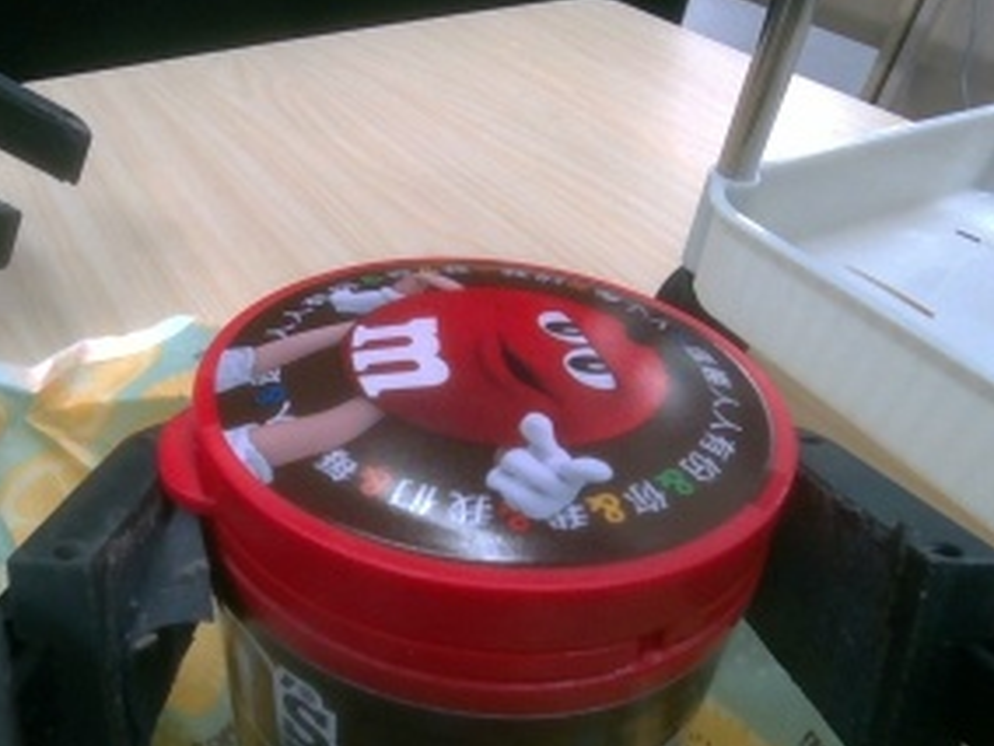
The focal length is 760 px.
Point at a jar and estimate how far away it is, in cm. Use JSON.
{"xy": [481, 390], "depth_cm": 7.9}
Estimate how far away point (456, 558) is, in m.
0.061
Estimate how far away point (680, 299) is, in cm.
27.8
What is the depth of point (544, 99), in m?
0.472
